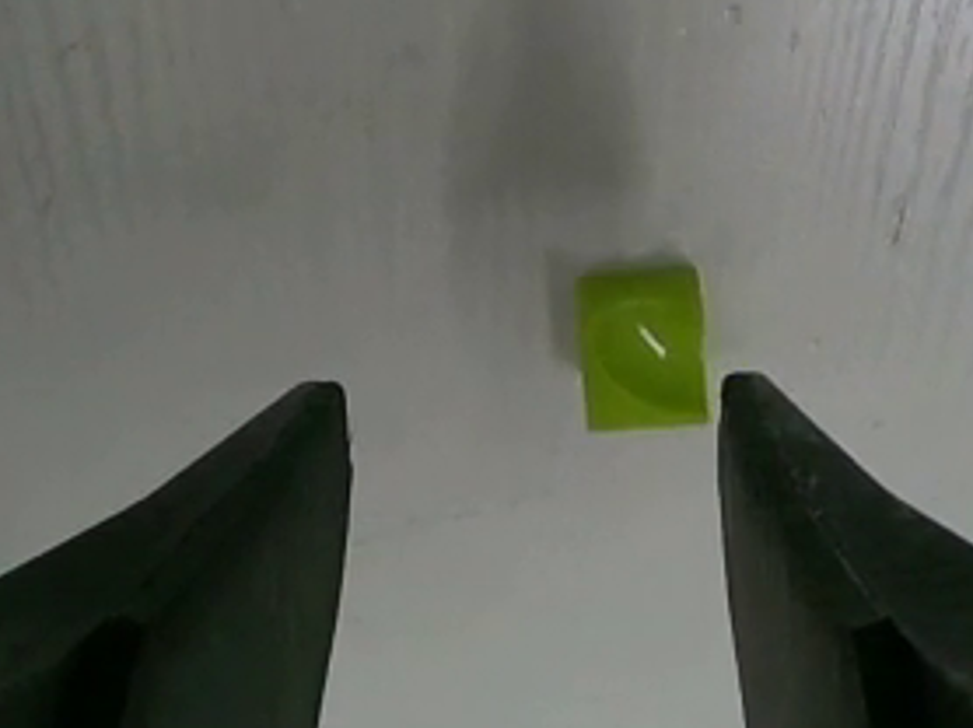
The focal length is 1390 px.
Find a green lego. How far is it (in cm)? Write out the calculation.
Position in the image: (638, 309)
Opposite edges: (637, 266), (648, 427)
Size in pixels = √((648 - 637)² + (427 - 266)²) = 161 px
Real size ≈ 2.1 cm
Depth = focal length × real size / size in pixels = 1390 × 2.1 / 161 = 18.1 cm
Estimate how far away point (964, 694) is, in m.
0.063
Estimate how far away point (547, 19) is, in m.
0.163
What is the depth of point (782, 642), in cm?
10.5
